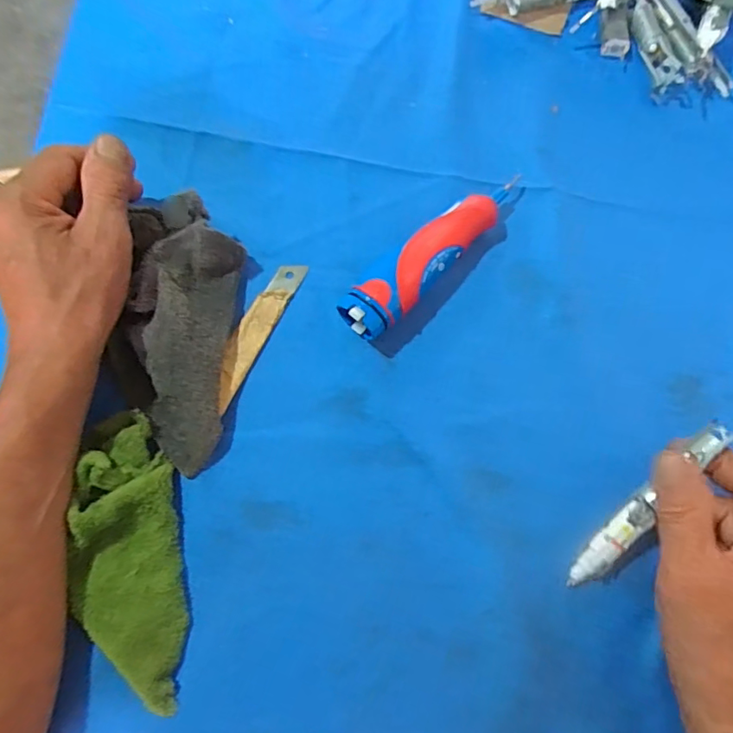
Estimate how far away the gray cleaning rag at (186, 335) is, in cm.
32.3
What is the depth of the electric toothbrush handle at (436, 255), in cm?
34.8
